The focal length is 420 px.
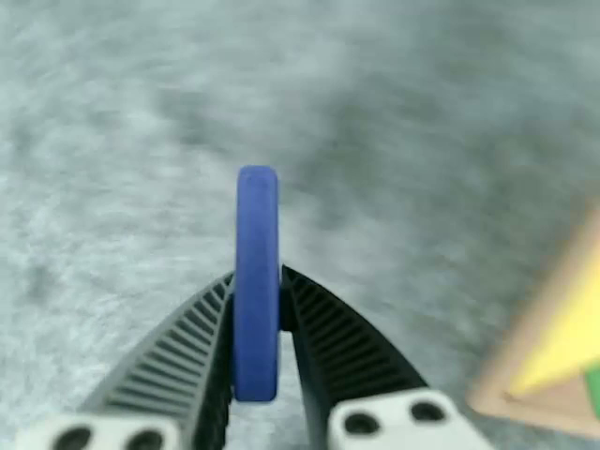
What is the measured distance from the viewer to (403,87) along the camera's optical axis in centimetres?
14.0

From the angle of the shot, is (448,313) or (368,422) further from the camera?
(448,313)

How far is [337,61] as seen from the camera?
137mm

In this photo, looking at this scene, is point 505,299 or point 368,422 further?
point 505,299

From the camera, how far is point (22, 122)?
13.9 centimetres

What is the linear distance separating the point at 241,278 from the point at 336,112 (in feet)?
0.239

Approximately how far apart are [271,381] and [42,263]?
0.111 m

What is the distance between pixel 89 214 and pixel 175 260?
3.4cm

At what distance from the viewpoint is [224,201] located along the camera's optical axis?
0.149 meters

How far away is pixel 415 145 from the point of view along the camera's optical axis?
5.78 inches

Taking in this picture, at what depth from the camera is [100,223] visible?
15.2cm

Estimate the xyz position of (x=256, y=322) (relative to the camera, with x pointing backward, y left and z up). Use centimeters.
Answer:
(-9.4, 0.9, -2.1)

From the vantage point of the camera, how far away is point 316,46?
135 millimetres

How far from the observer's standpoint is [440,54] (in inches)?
5.38

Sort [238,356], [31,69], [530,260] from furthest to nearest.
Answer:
[530,260]
[31,69]
[238,356]

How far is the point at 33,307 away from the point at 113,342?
33mm

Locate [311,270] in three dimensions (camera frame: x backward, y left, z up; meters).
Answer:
(-0.162, -0.005, -0.017)

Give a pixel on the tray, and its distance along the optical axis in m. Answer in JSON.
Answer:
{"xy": [534, 375], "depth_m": 0.183}
